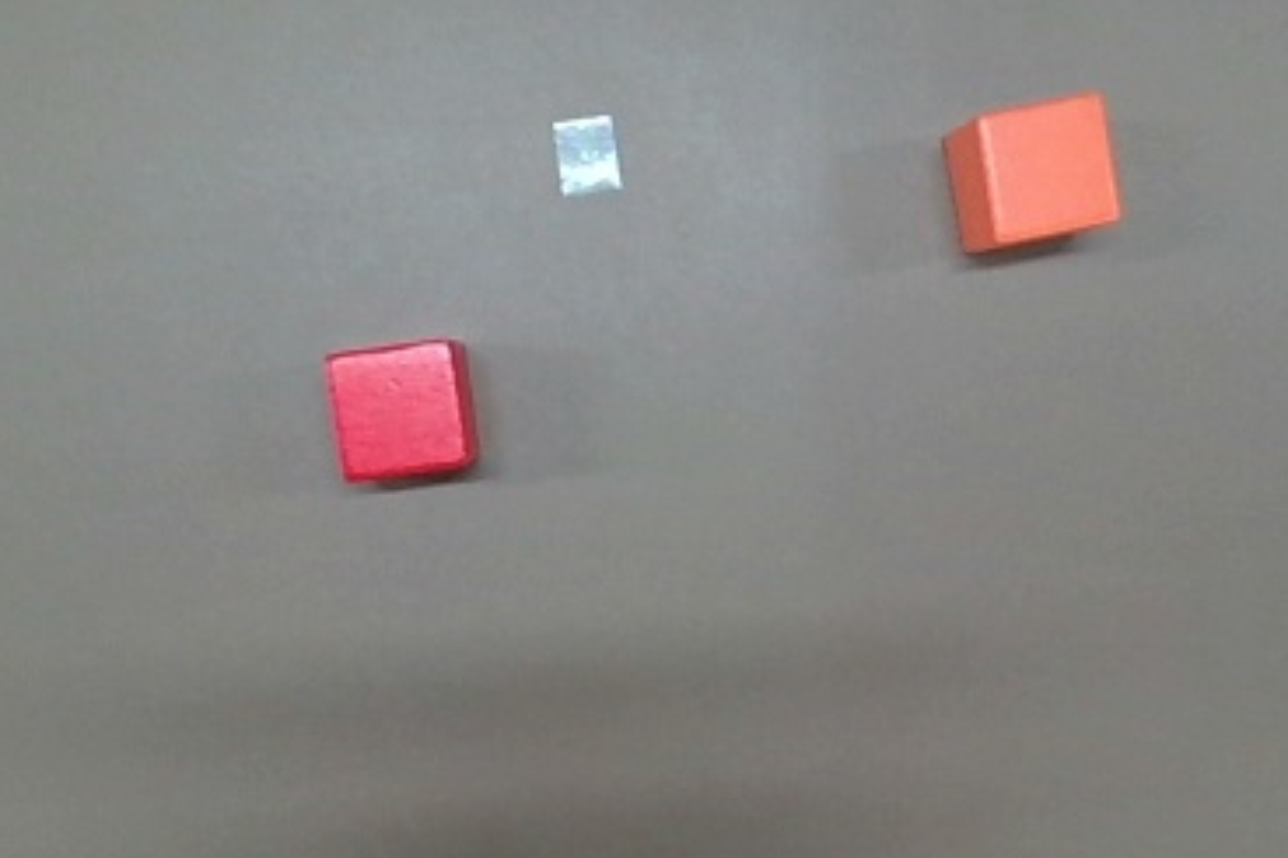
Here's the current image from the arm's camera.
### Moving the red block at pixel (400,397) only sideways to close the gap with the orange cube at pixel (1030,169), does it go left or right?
Right

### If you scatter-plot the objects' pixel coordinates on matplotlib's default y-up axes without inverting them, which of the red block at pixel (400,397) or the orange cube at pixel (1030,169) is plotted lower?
The orange cube

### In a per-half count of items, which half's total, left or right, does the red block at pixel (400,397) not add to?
Right

